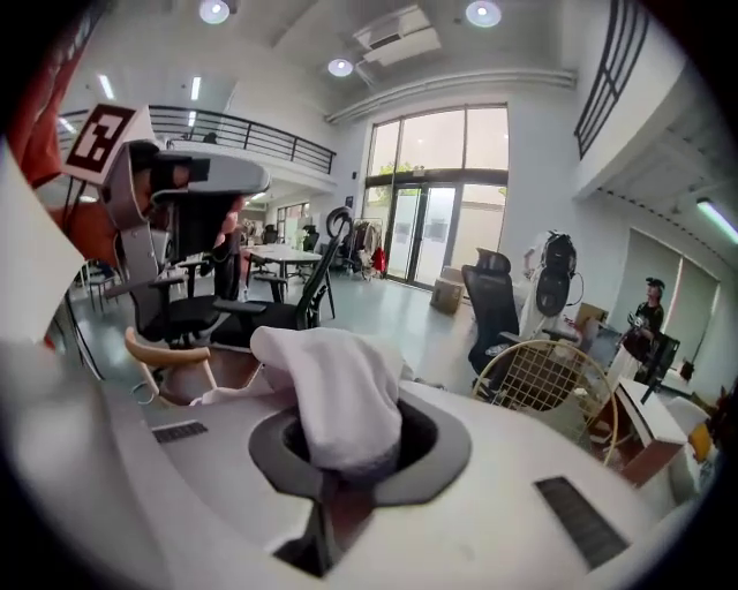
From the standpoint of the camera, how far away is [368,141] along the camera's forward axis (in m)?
4.12

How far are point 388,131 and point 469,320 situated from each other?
5.33 meters

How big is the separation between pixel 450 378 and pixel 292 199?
297.99 inches

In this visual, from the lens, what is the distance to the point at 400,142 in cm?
371.9

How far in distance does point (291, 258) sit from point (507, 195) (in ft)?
12.41

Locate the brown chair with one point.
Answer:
(174, 353)

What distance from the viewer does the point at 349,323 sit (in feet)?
7.62

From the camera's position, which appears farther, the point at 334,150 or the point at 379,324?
the point at 334,150

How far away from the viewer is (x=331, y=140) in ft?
15.00

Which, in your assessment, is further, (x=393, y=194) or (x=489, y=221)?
(x=393, y=194)

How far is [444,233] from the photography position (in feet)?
11.93

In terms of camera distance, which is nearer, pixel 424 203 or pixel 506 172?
pixel 506 172

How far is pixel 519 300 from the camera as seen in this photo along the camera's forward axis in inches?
73.62

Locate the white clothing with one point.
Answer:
(336,398)

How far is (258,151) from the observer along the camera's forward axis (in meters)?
3.32

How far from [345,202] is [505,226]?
4.24m

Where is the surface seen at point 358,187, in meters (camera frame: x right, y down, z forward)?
(-0.310, -2.993, 4.495)

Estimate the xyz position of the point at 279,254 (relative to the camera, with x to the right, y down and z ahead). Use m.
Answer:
(-1.022, -0.439, 1.837)

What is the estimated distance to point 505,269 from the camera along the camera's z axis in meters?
1.07
